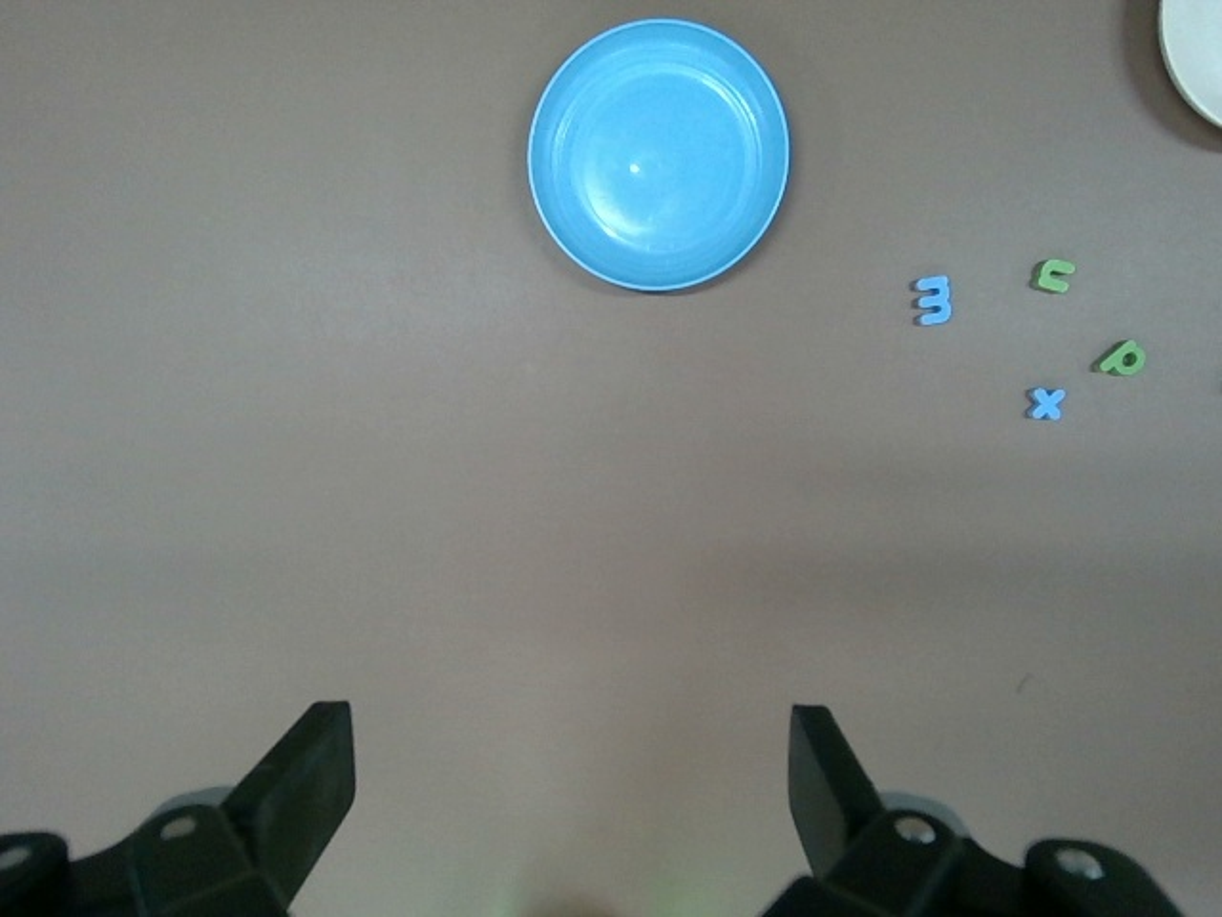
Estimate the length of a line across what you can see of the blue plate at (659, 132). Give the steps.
True size ≈ 19.8 cm
Opposite edges: (527, 154), (787, 154)
Size in the image = 787 - 527 = 260 px
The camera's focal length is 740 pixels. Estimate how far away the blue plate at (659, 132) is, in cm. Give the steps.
Distance from the camera = focal length · true size / size in the image = 740 · 19.8 / 260 = 56.4 cm
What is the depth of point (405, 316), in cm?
61.3
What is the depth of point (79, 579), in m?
0.66
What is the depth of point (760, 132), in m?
0.56
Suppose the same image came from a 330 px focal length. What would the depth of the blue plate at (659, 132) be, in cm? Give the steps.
Distance from the camera = focal length · true size / size in the image = 330 · 19.8 / 260 = 25.1 cm
